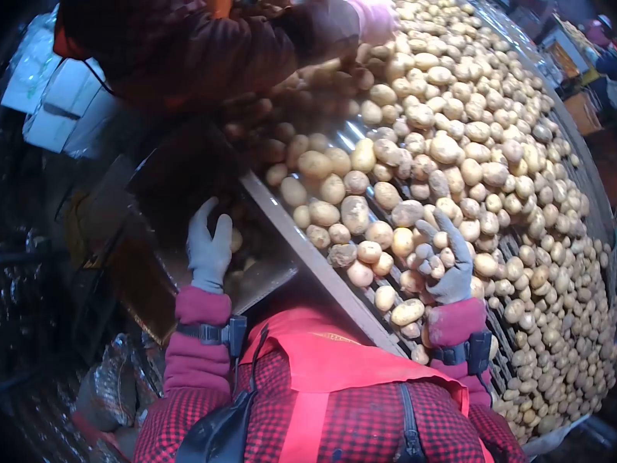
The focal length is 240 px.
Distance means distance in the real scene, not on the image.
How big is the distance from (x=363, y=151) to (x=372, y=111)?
0.317ft

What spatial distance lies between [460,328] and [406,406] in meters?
0.215

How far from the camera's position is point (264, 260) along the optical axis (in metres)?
0.599

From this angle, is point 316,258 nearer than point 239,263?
Yes

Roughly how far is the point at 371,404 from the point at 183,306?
295mm

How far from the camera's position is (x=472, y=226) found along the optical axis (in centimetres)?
36.8

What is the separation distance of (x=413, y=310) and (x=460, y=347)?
0.113 meters

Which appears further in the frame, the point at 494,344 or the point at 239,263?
the point at 239,263

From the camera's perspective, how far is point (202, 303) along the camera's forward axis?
0.319 meters

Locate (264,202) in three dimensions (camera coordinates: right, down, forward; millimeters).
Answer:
(-72, -47, 383)

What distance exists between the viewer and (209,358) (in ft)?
0.996

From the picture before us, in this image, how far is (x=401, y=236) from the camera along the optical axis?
1.263ft

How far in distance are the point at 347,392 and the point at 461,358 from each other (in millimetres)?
245

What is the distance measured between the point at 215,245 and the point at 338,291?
21.2cm

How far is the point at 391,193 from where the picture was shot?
1.287ft

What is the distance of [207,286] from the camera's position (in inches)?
13.15

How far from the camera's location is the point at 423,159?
37.3 centimetres

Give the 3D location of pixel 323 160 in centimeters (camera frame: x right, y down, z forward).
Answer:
(2.4, -11.5, 37.7)

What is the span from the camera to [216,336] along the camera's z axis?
32.7cm

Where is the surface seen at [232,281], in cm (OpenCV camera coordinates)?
(-22.1, 14.3, 65.1)
